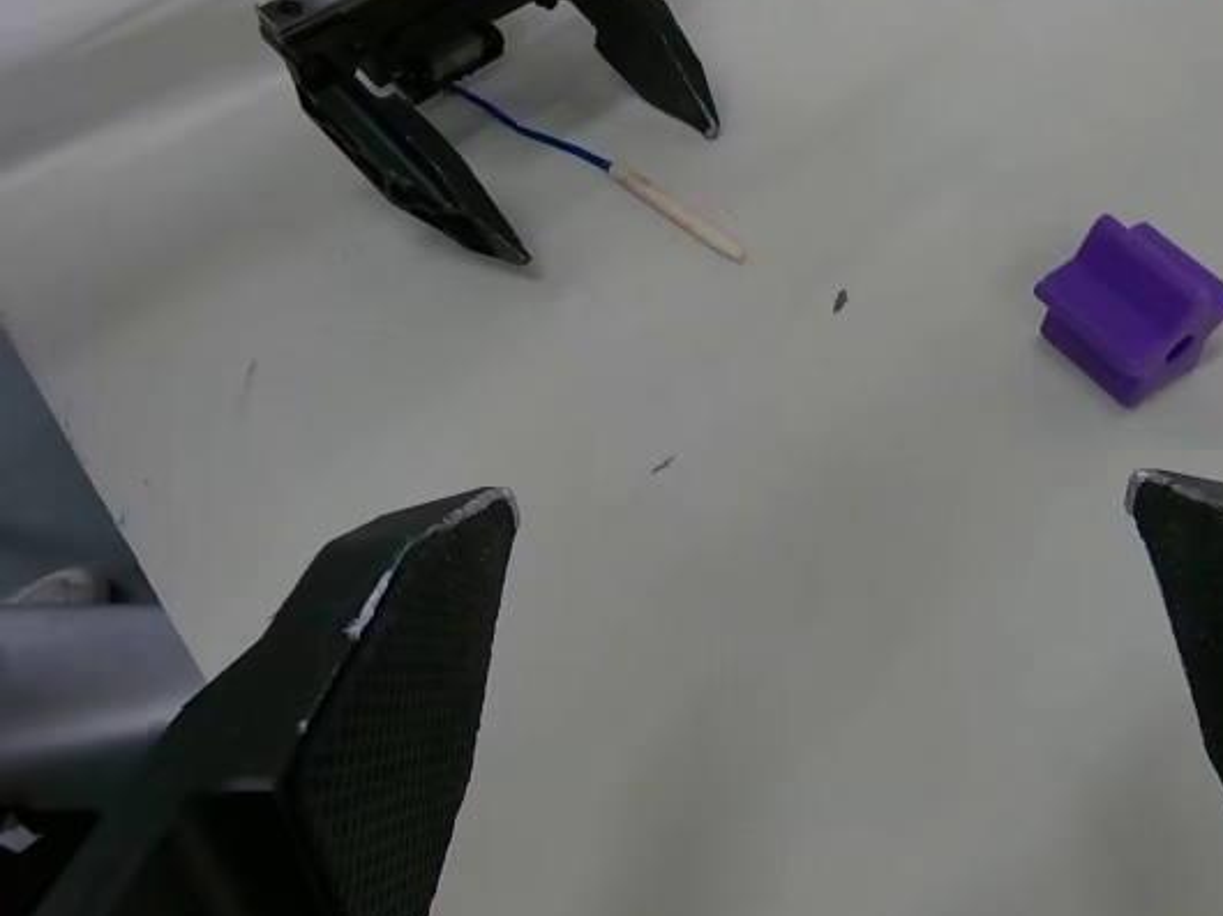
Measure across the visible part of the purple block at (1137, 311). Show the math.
Actual size: about 3.5 cm
Opposite edges: (1076, 259), (1196, 363)
Size in pixels = sqrt((1196 - 1076)^2 + (363 - 259)^2) = 159 px
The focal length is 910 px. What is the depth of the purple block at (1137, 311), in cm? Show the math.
Depth = focal length * actual size / size in pixels = 910 * 3.5 / 159 = 20.0 cm
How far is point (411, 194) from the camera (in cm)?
23.6
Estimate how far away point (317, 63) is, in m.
0.230
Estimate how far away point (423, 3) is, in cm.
24.2
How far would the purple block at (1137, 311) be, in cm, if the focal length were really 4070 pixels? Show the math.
Depth = focal length * actual size / size in pixels = 4070 * 3.5 / 159 = 89.6 cm
